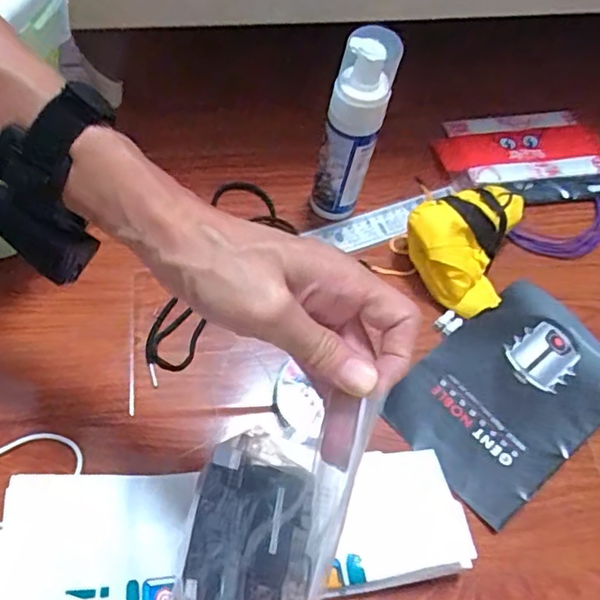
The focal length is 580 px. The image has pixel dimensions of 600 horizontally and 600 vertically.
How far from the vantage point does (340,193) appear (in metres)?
0.559

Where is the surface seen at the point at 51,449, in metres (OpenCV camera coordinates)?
(-0.202, 0.122, 0.451)

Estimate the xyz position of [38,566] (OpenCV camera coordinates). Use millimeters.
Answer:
(-165, 168, 345)

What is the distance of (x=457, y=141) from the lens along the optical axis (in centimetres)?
64.2

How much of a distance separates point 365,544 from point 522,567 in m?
0.136

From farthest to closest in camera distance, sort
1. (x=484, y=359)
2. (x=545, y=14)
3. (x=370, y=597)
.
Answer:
1. (x=545, y=14)
2. (x=484, y=359)
3. (x=370, y=597)

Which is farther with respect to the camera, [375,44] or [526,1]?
[526,1]

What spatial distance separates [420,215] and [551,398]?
19.7 centimetres

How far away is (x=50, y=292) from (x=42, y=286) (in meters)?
0.011

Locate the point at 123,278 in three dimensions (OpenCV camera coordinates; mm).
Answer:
(-164, -20, 531)

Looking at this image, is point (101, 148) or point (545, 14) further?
point (545, 14)

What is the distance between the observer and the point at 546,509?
481mm

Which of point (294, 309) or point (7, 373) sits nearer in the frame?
point (294, 309)

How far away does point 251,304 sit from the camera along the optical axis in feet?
0.839

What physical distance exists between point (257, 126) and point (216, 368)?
0.269 m

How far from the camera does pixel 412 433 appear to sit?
0.500 metres

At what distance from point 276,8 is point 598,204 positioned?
0.379 meters

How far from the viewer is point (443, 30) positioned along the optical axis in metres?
0.590

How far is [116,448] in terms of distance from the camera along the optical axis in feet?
1.503

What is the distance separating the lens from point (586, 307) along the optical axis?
580 millimetres

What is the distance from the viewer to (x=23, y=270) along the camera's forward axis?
20.58 inches

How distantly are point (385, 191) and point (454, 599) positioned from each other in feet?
1.258

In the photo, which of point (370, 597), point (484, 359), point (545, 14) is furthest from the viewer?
point (545, 14)
